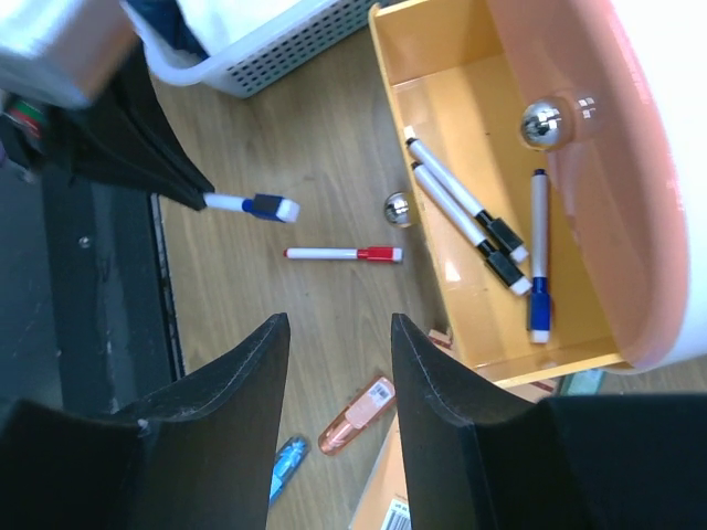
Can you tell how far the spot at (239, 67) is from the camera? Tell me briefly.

Maybe 15.1 inches.

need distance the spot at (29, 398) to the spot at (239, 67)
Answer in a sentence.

It's about 15.8 inches.

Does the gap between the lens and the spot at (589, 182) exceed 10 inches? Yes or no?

no

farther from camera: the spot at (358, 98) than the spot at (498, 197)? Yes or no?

yes

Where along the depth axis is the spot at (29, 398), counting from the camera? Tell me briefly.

Approximately 17.7 inches.

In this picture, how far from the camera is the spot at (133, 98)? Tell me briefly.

Roughly 8.3 inches.

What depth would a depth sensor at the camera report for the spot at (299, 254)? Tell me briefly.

16.2 inches or so.

